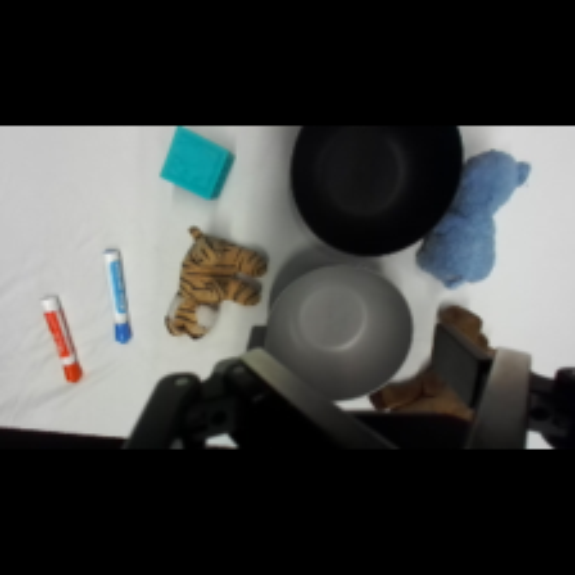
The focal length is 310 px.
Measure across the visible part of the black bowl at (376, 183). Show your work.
True size: about 17.4 cm
Edges: (293, 191), (455, 191)
Size in pixels = 455 - 293 = 162 px
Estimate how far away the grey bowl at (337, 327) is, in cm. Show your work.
True size: about 17.2 cm
Edges: (289, 286), (396, 370)
Size in pixels = sqrt((396 - 289)^2 + (370 - 286)^2) = 136 px
Depth = focal length * true size / size in pixels = 310 * 17.2 / 136 = 39.2 cm
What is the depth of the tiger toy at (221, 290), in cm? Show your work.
True size: about 9.3 cm
Edges: (181, 280), (258, 299)
Size in pixels = sqrt((258 - 181)^2 + (299 - 280)^2) = 79 px
Depth = focal length * true size / size in pixels = 310 * 9.3 / 79 = 36.5 cm
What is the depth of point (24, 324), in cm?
41.6
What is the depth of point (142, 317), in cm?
41.8
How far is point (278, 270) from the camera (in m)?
0.41
